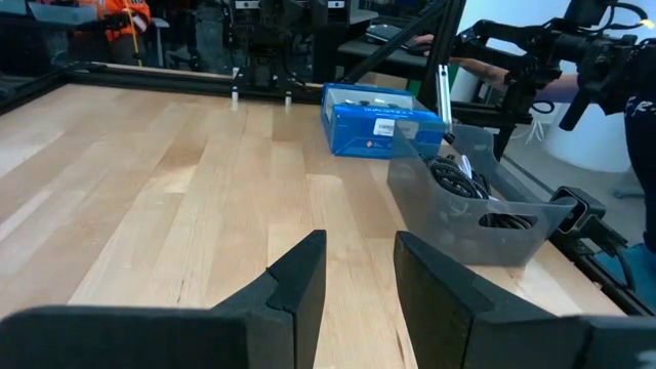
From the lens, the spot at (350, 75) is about 71.1 cm away.
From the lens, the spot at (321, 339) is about 25.2 cm away.
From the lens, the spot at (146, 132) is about 49.6 cm away.
